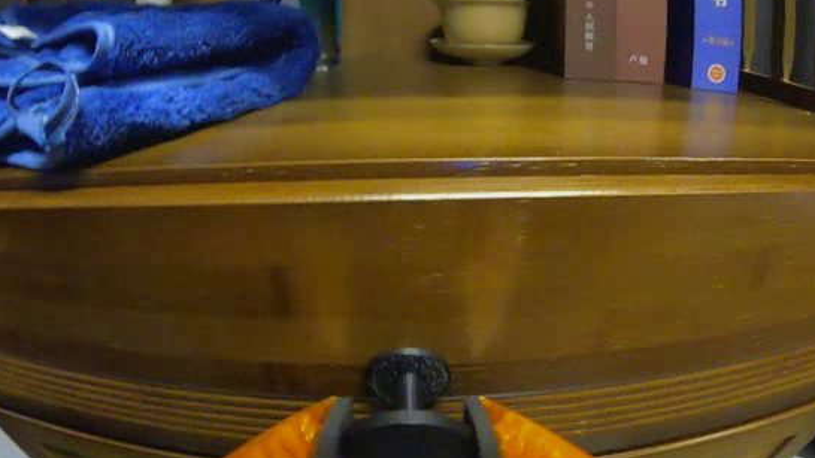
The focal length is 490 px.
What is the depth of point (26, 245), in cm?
12.6
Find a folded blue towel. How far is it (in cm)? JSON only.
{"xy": [112, 78], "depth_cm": 14.9}
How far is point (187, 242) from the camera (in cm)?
12.4
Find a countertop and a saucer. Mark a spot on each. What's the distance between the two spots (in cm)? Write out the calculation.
Countertop: at (523, 126), depth ≈ 16.3 cm
Saucer: at (482, 54), depth ≈ 34.8 cm
Offset across the image ≈ 10.4 cm
Depth offset = 34.8 - 16.3 = 18.5 cm
Total distance = √(offset across the image² + depth offset²) = √(10.4² + 18.5²) = 21.2 cm
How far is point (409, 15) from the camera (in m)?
0.430
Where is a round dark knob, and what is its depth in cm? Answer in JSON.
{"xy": [408, 416], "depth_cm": 10.9}
